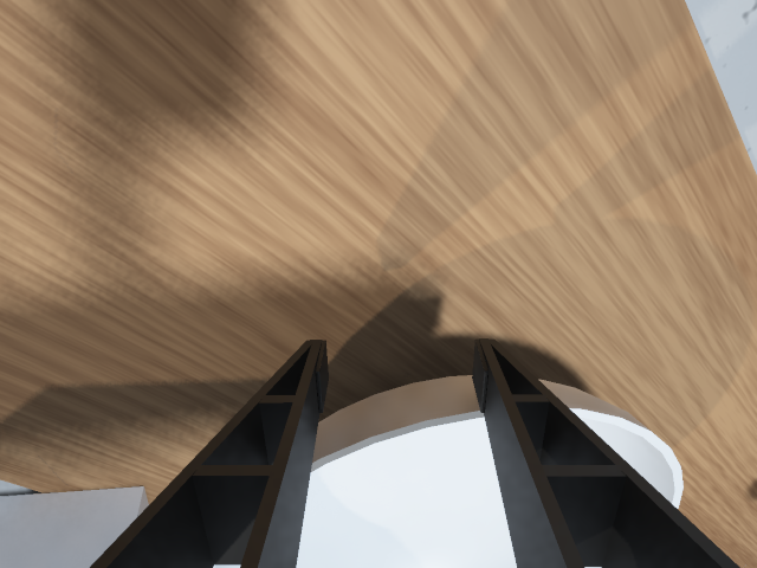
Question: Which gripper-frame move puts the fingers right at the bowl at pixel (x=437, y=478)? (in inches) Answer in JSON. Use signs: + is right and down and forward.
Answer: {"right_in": 0.7, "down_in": 3.7, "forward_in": 1.8}

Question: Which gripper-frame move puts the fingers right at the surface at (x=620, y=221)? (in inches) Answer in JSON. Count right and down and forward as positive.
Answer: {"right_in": 2.7, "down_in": -1.1, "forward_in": 1.4}

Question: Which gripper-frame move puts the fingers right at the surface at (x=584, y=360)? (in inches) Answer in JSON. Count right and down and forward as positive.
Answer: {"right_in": 2.8, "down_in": 1.3, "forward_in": 1.9}

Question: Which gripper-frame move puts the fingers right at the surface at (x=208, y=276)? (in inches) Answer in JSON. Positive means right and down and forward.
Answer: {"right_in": -2.1, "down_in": -0.7, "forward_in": 0.6}

